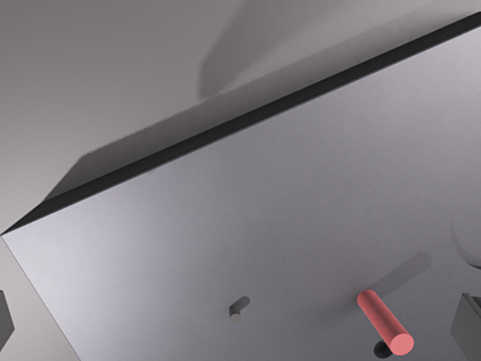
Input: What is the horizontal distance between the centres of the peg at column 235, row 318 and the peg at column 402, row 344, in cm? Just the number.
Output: 5.0
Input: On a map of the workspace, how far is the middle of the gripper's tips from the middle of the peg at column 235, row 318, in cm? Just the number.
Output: 3.1
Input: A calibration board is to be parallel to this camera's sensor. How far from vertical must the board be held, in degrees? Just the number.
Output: 75
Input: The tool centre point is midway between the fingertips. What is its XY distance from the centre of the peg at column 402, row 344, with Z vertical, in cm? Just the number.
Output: 6.2
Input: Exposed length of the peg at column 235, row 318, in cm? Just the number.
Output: 0.6
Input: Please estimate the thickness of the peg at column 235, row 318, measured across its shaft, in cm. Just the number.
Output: 0.4
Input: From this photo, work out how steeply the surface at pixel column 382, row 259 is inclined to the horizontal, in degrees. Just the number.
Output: 0
